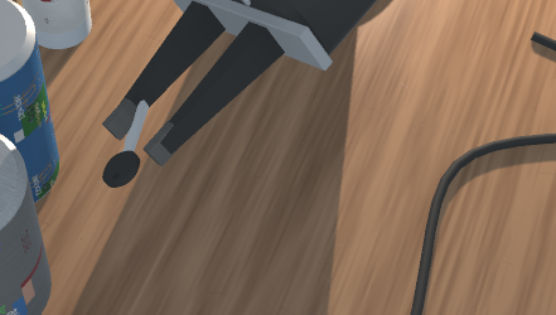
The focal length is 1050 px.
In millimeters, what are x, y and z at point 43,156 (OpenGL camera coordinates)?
(-133, 0, -593)

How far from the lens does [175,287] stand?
592mm

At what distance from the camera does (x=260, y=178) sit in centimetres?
63.9

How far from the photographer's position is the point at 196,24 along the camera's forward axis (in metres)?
0.518

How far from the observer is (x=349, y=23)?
48.5cm

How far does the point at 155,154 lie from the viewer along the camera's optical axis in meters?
0.477

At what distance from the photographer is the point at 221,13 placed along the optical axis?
0.512 meters

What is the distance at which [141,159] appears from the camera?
0.642 m

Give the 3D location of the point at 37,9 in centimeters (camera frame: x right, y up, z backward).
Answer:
(-15.2, 9.3, -66.1)

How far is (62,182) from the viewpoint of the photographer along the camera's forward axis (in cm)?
62.9

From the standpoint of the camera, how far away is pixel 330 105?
0.676m
